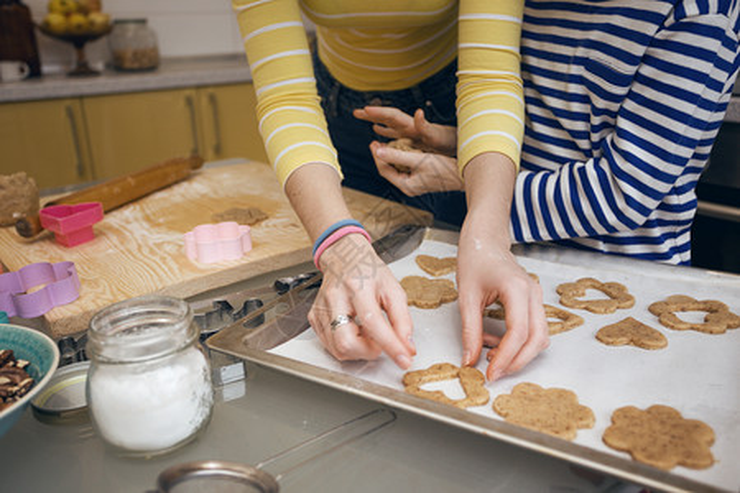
**Determine the length of the raw cookie dough near (660, 437). Give it in cm.**
Around 7 centimetres

**More than 3 centimetres wide: is that true of the glass jar with lid near (147, 377)?**
Yes

**Depth estimate for the raw cookie dough near (660, 437), please. Give it in cm.**
Around 61 centimetres

**Work out how far the pink plastic cookie cutter near (217, 242) is from the camera's viewpoint. Give it in cm.**
Around 90 centimetres

